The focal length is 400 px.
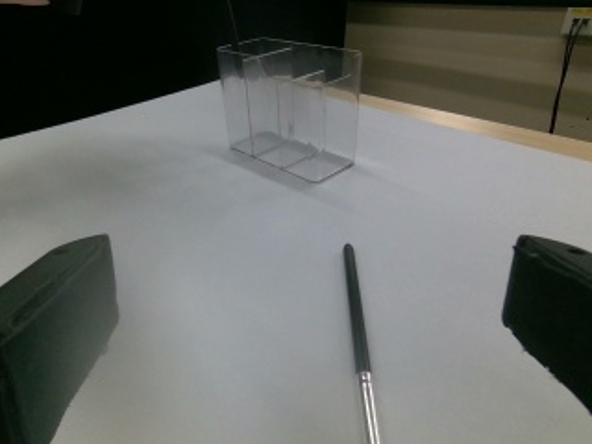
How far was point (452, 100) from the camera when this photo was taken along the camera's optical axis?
148.6 centimetres

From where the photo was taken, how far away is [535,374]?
0.636 feet

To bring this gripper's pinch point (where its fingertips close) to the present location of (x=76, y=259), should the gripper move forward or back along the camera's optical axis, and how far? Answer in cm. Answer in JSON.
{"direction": "back", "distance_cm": 4.0}

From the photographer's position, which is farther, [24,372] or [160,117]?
[160,117]

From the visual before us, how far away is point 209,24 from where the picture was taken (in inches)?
39.48

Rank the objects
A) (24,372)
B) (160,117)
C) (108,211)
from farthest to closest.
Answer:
(160,117) → (108,211) → (24,372)

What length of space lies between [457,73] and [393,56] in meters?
0.252

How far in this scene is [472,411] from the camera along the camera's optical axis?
17.9cm

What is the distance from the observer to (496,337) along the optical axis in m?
0.212

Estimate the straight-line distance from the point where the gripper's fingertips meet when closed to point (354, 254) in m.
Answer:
0.159

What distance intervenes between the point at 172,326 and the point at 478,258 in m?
0.195

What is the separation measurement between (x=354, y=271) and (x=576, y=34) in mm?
1326

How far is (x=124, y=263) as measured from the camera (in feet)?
0.890

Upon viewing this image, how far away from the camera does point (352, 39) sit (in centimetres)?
161.5

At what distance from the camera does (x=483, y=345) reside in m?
0.209

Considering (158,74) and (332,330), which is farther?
(158,74)

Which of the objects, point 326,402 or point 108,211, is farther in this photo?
point 108,211

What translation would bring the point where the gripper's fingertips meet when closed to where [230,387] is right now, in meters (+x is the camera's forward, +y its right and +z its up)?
(0.079, -0.034, -0.073)

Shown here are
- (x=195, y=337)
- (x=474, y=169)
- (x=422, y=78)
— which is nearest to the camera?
(x=195, y=337)

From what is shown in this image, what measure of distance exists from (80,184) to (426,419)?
34.9cm

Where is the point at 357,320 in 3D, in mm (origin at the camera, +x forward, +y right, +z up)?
(219, 33, -53)

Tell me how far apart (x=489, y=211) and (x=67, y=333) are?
12.05 inches

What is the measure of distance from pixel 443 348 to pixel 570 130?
1400mm

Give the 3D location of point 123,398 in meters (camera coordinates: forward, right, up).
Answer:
(0.186, -0.083, -0.084)

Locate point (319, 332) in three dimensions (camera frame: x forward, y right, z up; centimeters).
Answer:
(21.8, 1.2, -5.9)

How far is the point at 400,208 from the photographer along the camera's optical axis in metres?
0.319

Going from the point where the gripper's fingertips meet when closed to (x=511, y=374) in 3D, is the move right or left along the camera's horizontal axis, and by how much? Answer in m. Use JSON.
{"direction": "right", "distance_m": 0.099}
